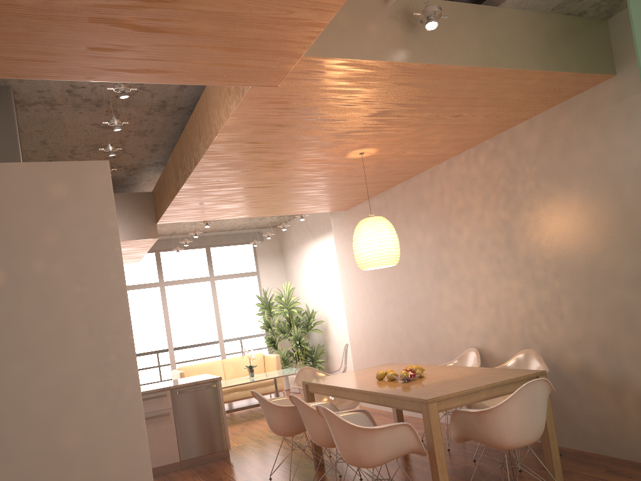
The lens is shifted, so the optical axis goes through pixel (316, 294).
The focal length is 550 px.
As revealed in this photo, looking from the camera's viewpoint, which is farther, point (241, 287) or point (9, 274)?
point (241, 287)

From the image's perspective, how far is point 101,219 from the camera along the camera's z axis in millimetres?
2467

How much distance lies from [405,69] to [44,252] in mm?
2232

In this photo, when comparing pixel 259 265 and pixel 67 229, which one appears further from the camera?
pixel 259 265

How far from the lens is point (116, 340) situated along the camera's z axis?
2.45m

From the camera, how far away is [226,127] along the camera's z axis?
3771mm

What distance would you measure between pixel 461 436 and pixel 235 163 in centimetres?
279

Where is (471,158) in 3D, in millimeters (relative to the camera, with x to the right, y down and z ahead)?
(1491, -1305, 5327)

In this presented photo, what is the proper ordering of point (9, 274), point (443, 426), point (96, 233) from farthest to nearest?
point (443, 426) > point (96, 233) > point (9, 274)

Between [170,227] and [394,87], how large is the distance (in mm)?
7442

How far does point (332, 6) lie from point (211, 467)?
484cm

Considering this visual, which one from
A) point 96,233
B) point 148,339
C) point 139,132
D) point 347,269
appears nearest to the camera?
point 96,233

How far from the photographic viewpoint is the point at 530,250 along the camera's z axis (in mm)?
4795

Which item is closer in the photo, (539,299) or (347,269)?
(539,299)

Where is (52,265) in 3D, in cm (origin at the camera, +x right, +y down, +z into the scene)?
(-113, -12, 237)

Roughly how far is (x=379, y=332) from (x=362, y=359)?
686 mm

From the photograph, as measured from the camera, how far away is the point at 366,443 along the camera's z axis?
135 inches

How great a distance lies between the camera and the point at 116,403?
2.42m

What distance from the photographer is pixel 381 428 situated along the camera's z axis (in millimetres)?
3426

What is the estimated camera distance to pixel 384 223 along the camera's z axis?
475 cm

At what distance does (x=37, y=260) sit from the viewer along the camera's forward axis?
2.35 meters

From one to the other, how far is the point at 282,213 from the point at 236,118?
3584 millimetres

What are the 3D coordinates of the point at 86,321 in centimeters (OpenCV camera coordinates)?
(-100, 12, 240)
